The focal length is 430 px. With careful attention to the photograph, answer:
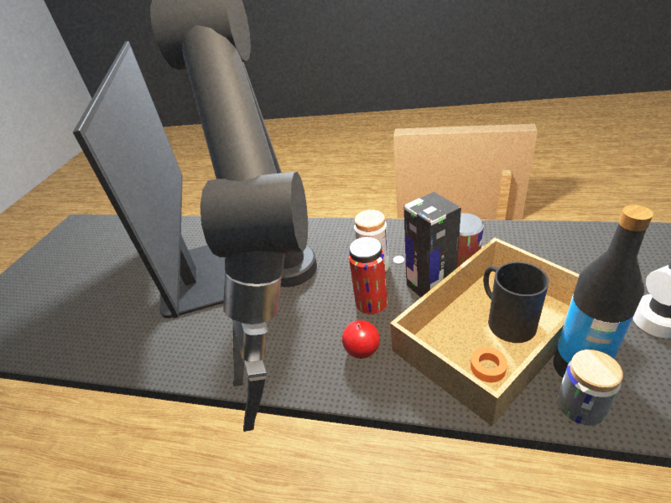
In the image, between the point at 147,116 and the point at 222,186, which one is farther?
the point at 147,116

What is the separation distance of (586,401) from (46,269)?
1208 millimetres

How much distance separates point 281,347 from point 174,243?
0.284 metres

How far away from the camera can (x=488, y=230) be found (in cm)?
98.4

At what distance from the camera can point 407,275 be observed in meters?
0.857

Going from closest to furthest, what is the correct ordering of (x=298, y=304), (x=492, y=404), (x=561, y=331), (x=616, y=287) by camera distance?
(x=616, y=287) → (x=492, y=404) → (x=561, y=331) → (x=298, y=304)

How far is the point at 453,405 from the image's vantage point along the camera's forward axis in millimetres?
663

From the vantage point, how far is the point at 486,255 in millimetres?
836

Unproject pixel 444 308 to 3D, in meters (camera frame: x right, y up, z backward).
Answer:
(0.207, -0.109, -0.810)

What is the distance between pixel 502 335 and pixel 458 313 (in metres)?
0.092

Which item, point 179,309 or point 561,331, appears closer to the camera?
point 561,331

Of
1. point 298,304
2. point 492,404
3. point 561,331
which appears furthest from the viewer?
point 298,304

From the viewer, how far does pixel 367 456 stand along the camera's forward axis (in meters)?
1.494

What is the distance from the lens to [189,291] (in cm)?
93.8

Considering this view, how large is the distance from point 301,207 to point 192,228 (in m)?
0.757

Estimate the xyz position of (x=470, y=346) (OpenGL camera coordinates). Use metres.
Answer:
(0.234, -0.165, -0.739)

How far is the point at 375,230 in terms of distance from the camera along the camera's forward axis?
2.744ft

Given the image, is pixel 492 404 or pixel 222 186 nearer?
pixel 222 186

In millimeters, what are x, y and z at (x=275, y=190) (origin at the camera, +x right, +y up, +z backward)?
(-61, 62, -436)

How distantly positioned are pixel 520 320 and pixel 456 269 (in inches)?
5.70

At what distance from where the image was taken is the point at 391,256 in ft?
3.134

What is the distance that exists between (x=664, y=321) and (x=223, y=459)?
143.2cm

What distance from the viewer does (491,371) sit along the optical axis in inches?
26.56
